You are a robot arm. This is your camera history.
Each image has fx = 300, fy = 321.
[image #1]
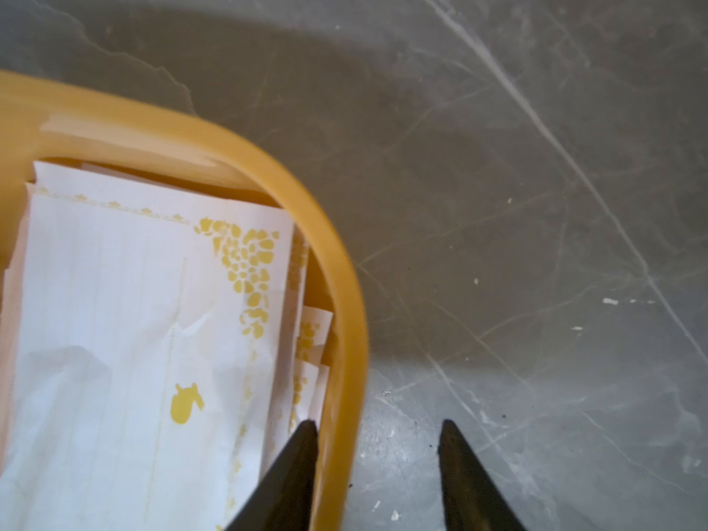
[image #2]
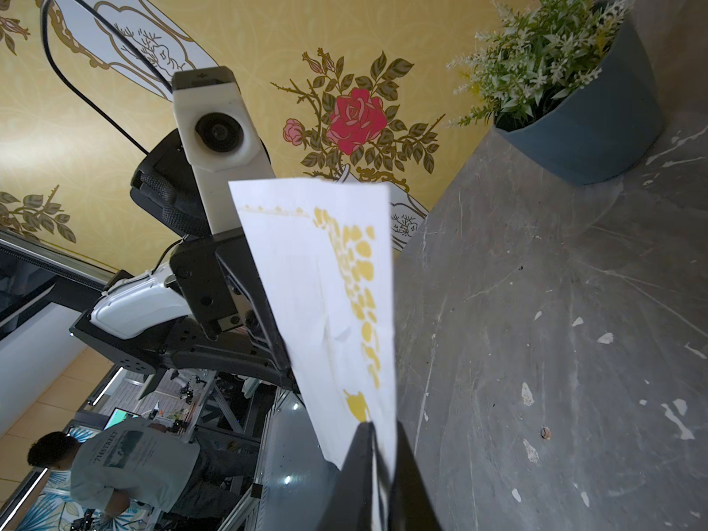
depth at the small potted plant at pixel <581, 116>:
10.2 inches
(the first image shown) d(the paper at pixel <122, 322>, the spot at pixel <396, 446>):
4.8 inches
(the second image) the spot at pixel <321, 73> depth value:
22.8 inches
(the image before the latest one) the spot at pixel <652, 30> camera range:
4.6 inches
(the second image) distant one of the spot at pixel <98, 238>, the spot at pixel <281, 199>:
The spot at pixel <98, 238>
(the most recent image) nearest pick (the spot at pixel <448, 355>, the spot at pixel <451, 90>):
The spot at pixel <448, 355>
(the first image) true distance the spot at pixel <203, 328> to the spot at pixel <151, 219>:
1.6 inches
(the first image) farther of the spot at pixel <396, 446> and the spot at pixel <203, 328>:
The spot at pixel <396, 446>
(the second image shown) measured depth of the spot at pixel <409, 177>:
26.3 inches
